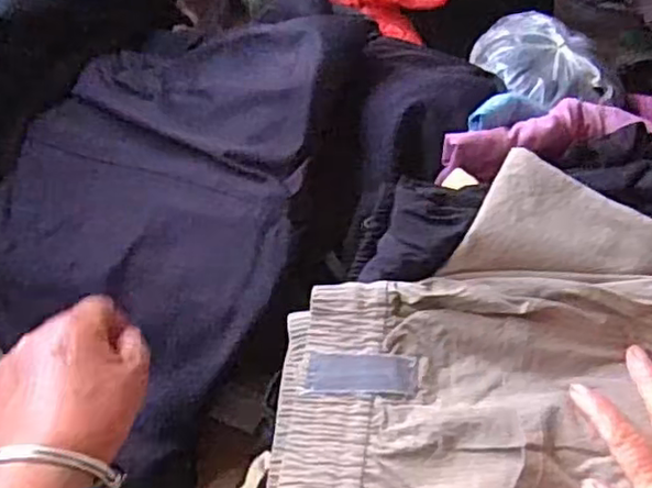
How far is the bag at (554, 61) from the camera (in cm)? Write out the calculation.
Endpoints: (492, 25), (617, 103)
True size: about 14.8 cm
Size in pixels = sqrt((617 - 492)^2 + (103 - 25)^2) = 147 px
Focal length: about 690 px
Distance from the camera = focal length * true size / size in pixels = 690 * 14.8 / 147 = 69.5 cm
